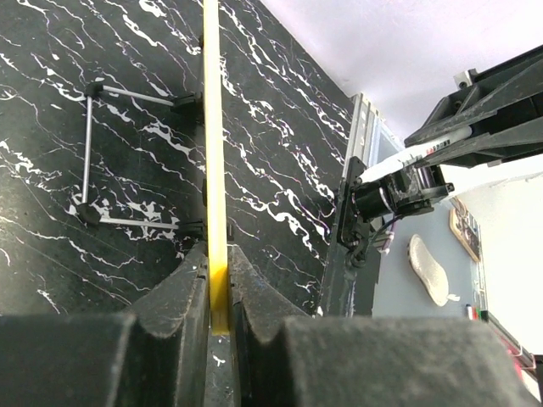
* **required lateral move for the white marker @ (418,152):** Right.
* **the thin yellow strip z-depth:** 16.7 cm.
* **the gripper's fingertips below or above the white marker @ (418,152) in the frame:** Below.
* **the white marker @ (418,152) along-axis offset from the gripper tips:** 10.1 cm.
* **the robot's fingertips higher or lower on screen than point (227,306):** Higher.
